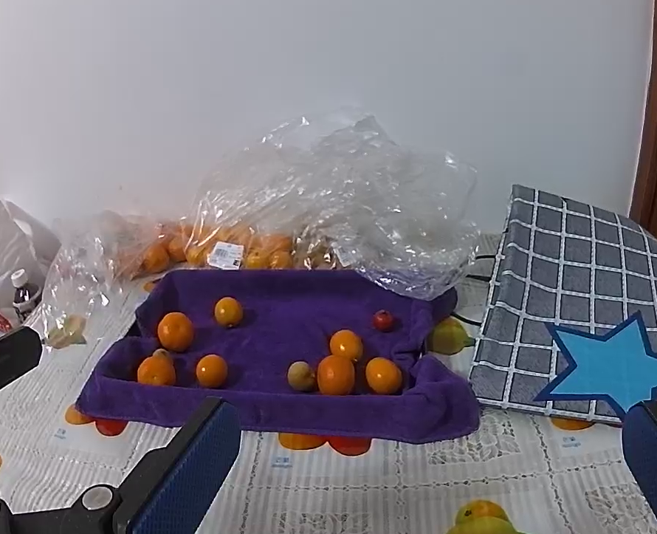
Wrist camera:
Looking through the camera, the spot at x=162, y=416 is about forty centimetres away.
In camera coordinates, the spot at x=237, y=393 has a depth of thirty-eight centimetres.
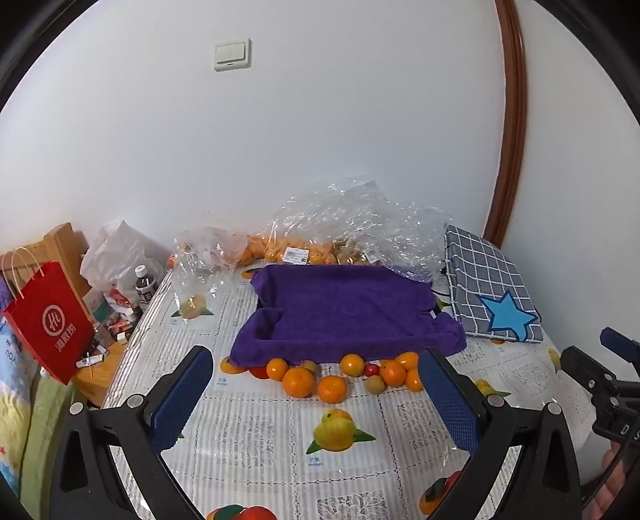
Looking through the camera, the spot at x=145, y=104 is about forty centimetres away.
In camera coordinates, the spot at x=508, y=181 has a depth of fifty-five centimetres.
